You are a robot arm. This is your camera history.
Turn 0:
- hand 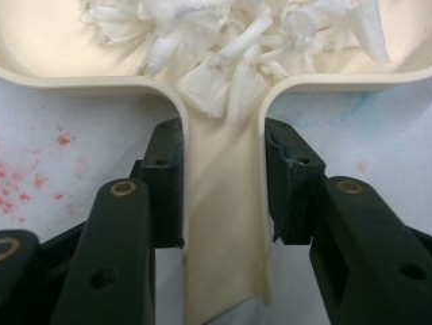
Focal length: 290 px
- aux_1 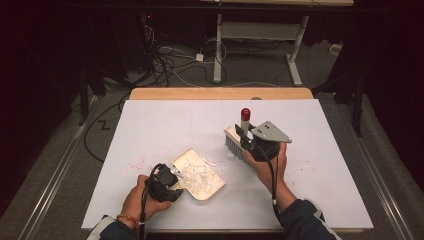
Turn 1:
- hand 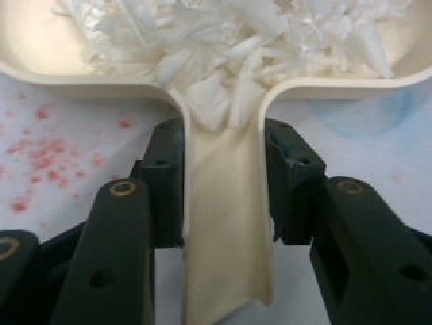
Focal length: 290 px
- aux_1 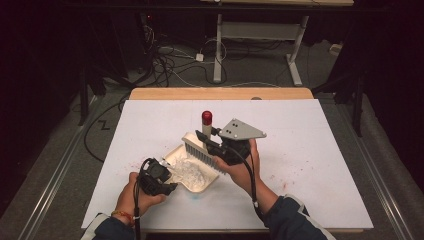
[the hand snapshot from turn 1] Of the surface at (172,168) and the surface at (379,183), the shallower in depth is the surface at (172,168).
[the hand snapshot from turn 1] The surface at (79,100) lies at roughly 11.6 cm from the camera.
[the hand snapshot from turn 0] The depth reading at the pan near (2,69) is 8.7 cm.
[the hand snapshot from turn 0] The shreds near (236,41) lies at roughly 9.8 cm from the camera.
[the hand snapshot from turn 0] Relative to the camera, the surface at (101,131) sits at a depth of 11.1 cm.
